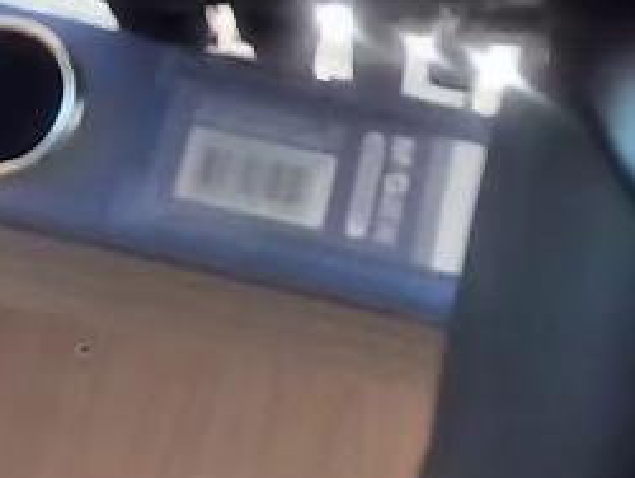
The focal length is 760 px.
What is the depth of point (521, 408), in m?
0.056
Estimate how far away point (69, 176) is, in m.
0.132
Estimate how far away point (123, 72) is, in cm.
13.3
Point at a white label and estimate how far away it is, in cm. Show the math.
Position in the image: (280, 184)
Edge pixels: (183, 162), (332, 194)
Apparent span = sqrt((332 - 183)^2 + (194 - 162)^2) = 152 px
Real span ≈ 3.3 cm
Distance from the camera = focal length * real span / apparent span = 760 * 3.3 / 152 = 16.5 cm
